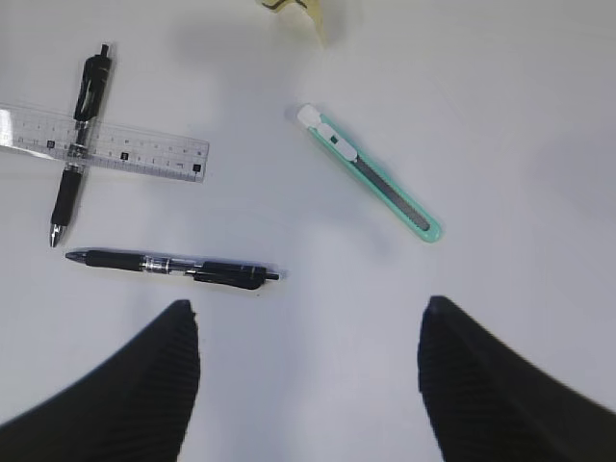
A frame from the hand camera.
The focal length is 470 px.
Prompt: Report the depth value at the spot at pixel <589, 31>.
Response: 33.0 centimeters

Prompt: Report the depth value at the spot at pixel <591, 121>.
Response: 32.5 centimeters

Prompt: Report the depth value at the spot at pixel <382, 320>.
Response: 32.1 centimeters

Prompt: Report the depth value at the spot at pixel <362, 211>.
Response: 32.7 centimeters

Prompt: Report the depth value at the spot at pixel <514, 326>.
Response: 31.6 centimeters

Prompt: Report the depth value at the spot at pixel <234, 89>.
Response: 33.9 centimeters

